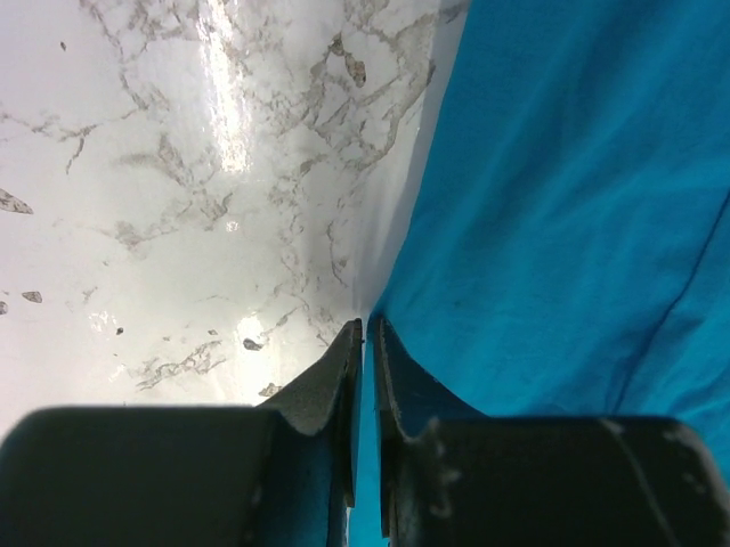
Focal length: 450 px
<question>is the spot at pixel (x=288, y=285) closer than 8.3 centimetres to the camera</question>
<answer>No</answer>
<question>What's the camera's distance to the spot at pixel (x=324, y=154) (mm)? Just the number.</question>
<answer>123</answer>
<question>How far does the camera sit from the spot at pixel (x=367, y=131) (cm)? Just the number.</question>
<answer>12.0</answer>
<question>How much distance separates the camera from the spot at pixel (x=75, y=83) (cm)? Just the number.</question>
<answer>10.8</answer>
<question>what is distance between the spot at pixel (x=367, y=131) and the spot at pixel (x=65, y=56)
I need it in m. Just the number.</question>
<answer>0.074</answer>
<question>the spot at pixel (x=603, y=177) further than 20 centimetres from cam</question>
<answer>No</answer>
